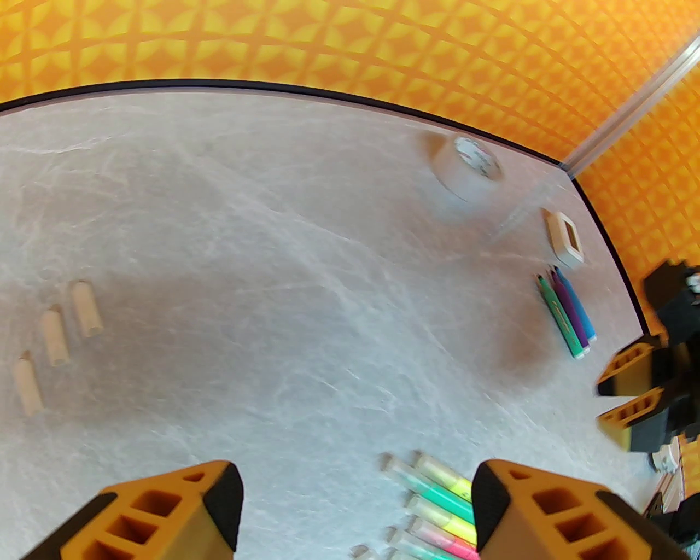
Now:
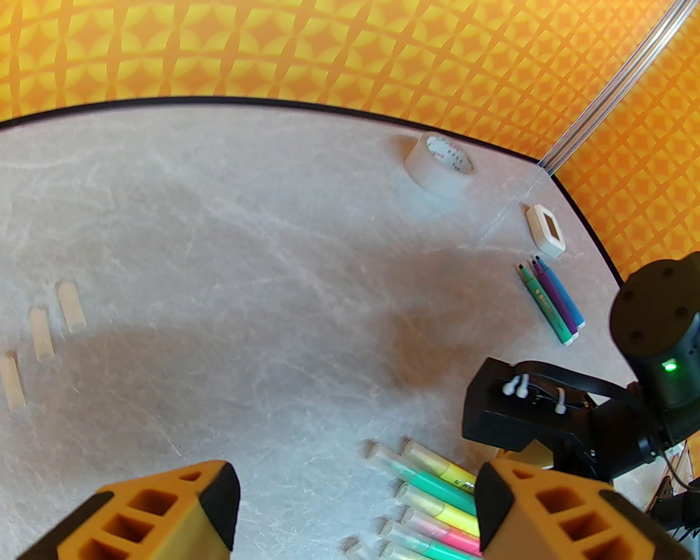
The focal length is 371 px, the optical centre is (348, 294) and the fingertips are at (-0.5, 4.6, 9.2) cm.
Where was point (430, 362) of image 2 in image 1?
[447, 375]
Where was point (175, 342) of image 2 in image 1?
[195, 349]
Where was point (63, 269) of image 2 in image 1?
[77, 267]
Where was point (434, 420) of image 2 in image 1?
[447, 433]
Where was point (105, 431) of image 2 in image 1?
[123, 440]
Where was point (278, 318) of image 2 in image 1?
[300, 326]
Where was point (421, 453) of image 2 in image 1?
[433, 466]
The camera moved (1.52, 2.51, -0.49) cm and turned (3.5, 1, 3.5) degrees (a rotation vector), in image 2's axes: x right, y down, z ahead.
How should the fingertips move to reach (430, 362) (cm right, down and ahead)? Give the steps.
Same point in image 1: (447, 375)
Lens distortion: small
Corrected for the turn = (447, 375) rotated by (-3.5, -1, -3.5) degrees = (447, 393)
Parallax in y = 393 - 362 = 31 px
Pixels from centre = 393 - 294 = 99 px
Depth = (focal length × move down - pixels from centre × move ahead) / parallax = (371 × 2.51 - 99 × (-0.49)) / 31 = (931.21 - (-48.51)) / 31 = 979.72 / 31 = 31.6 cm
Right of the camera ≈ 7.3 cm
Down from the camera ≈ 6.0 cm
Offset = (right, down, depth) - fingertips = (7.3, 6.0, 31.6) - (-0.5, 4.6, 9.2) = (7.8, 1.4, 22.4) cm
Between the fingers? no
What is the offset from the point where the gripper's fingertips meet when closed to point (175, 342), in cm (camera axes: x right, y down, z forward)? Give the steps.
Same point in image 1: (195, 349)
Lens distortion: small
Corrected for the turn = (195, 349) rotated by (-3.5, -1, -3.5) degrees = (190, 383)
Parallax in y = 383 - 342 = 41 px
Pixels from centre = 383 - 294 = 89 px
Depth = (focal length × move down - pixels from centre × move ahead) / parallax = (371 × 2.51 - 89 × (-0.49)) / 41 = (931.21 - (-43.61)) / 41 = 974.82 / 41 = 23.8 cm
Right of the camera ≈ -12.2 cm
Down from the camera ≈ 3.4 cm
Offset = (right, down, depth) - fingertips = (-12.2, 3.4, 23.8) - (-0.5, 4.6, 9.2) = (-11.7, -1.2, 14.6) cm
Between the fingers? no
